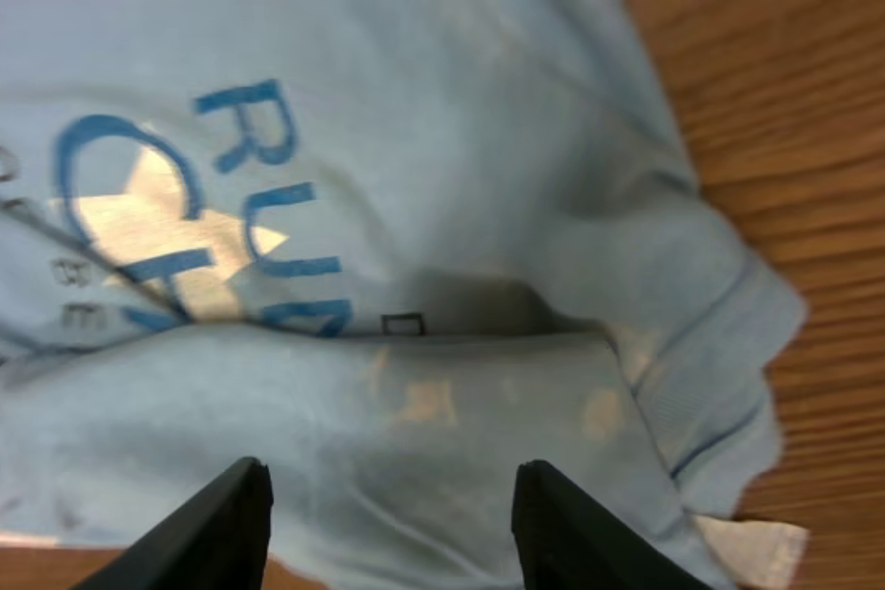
how far in front of the tool tip is the light blue T-shirt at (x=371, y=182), along the approach
No need to be exact. -> Roughly 97 millimeters
